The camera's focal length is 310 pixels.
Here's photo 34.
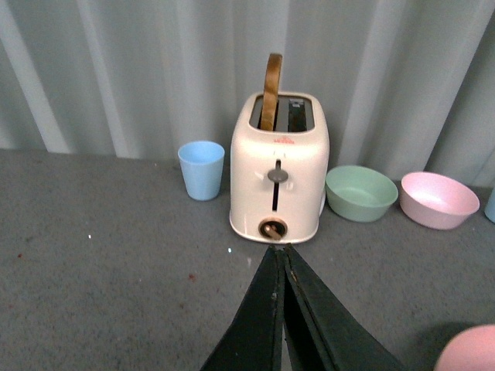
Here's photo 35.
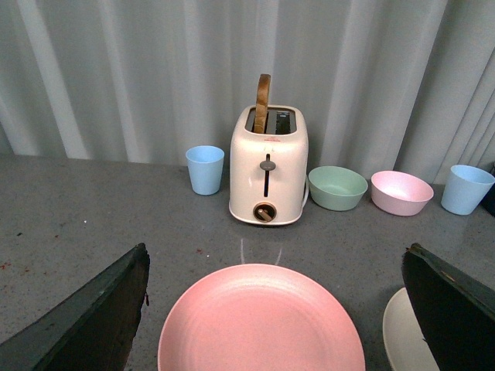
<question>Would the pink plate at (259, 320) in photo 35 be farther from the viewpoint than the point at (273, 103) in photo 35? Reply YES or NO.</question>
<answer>NO</answer>
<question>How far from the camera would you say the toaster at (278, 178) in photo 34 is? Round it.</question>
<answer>35cm</answer>
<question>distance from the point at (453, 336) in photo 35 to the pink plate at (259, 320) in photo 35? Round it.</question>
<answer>34cm</answer>
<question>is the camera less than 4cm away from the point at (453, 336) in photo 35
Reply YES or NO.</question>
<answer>NO</answer>
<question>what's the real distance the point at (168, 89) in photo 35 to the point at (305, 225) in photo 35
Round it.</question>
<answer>42cm</answer>
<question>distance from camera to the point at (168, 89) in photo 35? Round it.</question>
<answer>68cm</answer>
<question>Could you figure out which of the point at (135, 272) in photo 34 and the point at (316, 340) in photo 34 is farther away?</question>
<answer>the point at (135, 272) in photo 34</answer>
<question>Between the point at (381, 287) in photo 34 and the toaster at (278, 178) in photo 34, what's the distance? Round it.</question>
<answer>20cm</answer>
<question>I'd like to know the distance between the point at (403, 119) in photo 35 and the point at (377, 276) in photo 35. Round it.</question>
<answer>35cm</answer>
